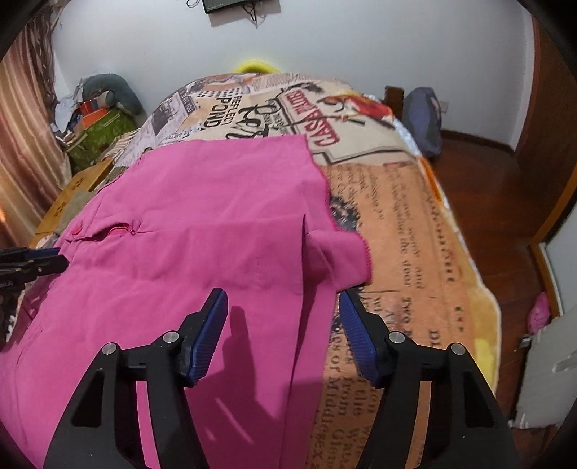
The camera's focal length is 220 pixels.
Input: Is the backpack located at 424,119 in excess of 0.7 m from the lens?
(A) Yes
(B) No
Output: A
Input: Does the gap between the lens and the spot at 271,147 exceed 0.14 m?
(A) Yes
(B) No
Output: A
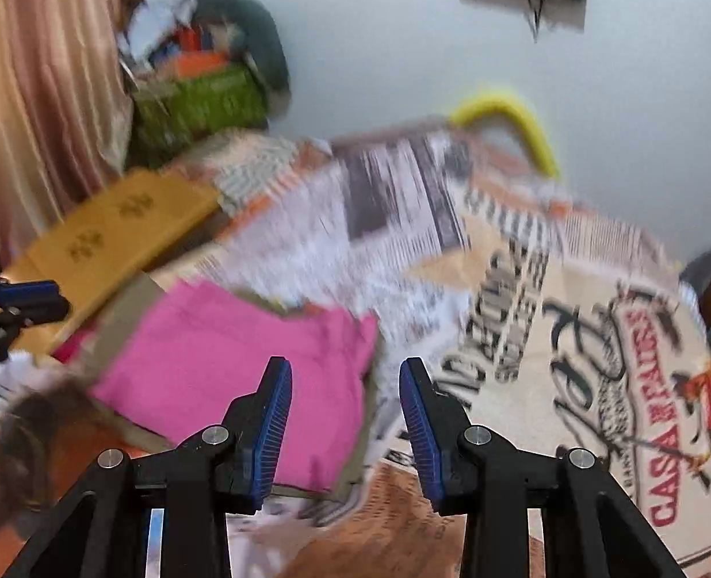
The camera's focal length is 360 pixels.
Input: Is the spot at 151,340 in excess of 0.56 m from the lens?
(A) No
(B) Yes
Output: A
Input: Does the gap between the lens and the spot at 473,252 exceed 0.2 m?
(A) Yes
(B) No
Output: A
